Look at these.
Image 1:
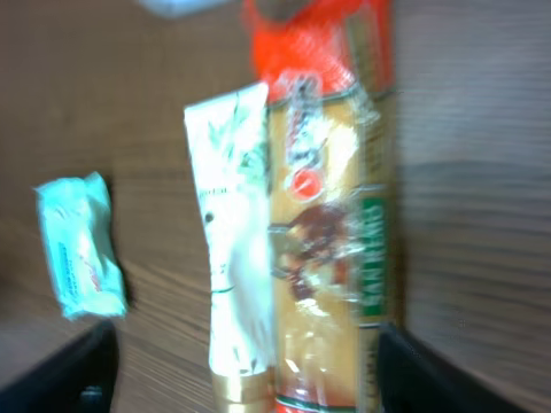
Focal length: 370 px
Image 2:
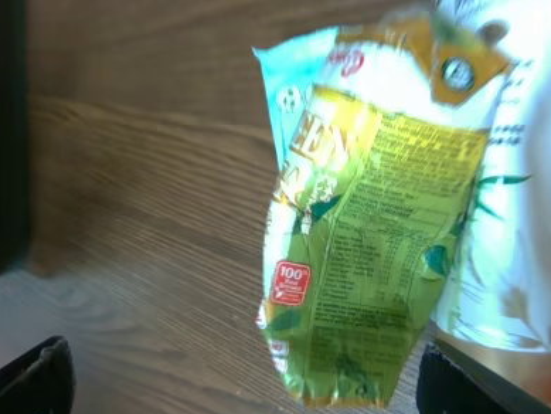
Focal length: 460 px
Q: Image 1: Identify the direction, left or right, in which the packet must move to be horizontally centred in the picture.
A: Right.
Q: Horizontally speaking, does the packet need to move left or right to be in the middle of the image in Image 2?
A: Left.
